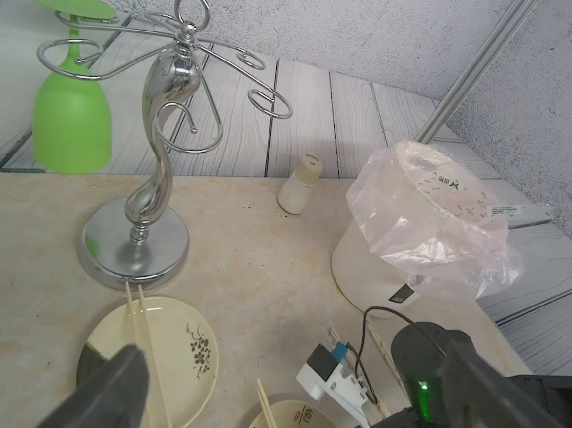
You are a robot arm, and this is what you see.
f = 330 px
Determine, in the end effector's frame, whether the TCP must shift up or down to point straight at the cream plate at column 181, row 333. down
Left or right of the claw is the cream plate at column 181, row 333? left
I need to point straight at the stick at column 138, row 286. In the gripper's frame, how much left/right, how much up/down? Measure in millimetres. left 195; down 237
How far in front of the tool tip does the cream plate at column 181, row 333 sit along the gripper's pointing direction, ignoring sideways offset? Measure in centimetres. 22.5
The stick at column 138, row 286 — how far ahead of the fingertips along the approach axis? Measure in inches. 10.3
